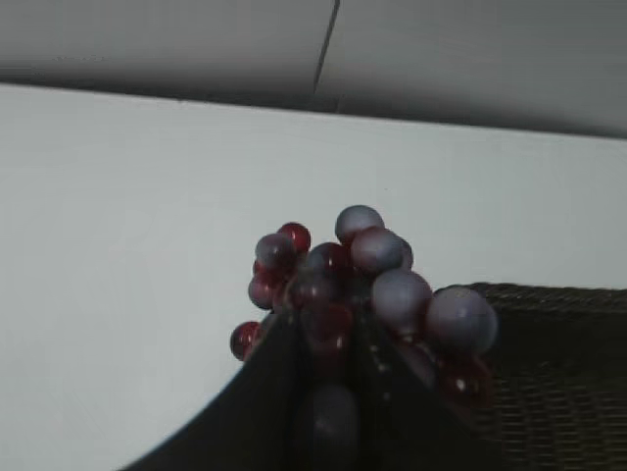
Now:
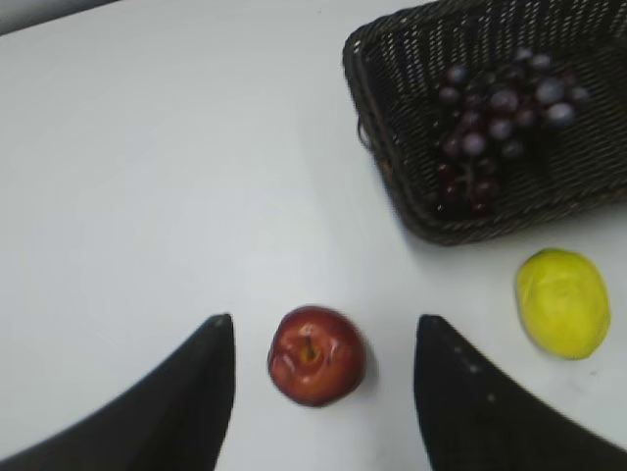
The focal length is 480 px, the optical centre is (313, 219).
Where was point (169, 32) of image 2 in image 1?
[182, 190]
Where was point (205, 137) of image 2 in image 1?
[178, 345]
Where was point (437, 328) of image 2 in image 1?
on the gripper
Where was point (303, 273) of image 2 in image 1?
out of view
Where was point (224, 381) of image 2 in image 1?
on the gripper
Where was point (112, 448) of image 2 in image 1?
on the gripper
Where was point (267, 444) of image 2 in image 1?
out of view
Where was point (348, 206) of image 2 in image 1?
out of view
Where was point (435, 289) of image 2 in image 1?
out of view
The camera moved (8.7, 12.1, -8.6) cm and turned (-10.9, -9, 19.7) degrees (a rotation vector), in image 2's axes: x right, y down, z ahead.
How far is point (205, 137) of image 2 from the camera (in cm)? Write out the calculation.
Match in image 1: (178, 345)
Lens distortion: small
Corrected for the turn = (178, 345) rotated by (10.9, 9, -19.7) degrees = (291, 274)
Disparity in y = 274 - 137 = 137 px
Pixels from centre = 274 - 219 = 55 px
Depth = (focal length * move down - pixels from centre * move ahead) / disparity = (480 * 12.1 - 55 * (-8.6)) / 137 = (5808 - (-473)) / 137 = 6281 / 137 = 45.8 cm
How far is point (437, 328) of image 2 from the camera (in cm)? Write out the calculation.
Match in image 1: it moves with the camera, so can't triangulate
Estimated depth: about 10.9 cm
